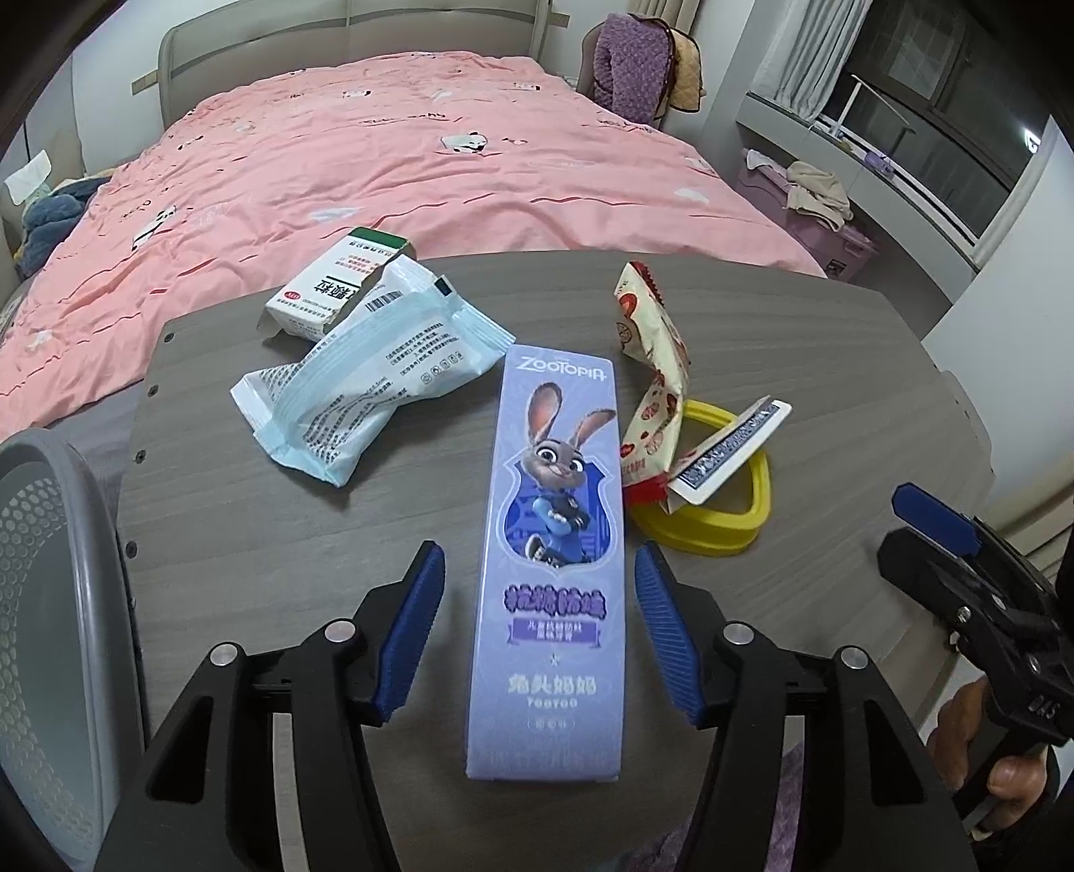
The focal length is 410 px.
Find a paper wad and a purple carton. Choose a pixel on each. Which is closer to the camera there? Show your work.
Paper wad: at (650, 337), depth ≈ 15.5 cm
Purple carton: at (546, 682), depth ≈ 9.6 cm
Comparison: 9.6 < 15.5
Closer to the camera: purple carton
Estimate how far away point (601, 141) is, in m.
0.670
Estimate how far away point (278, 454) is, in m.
0.140
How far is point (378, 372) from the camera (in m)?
0.143
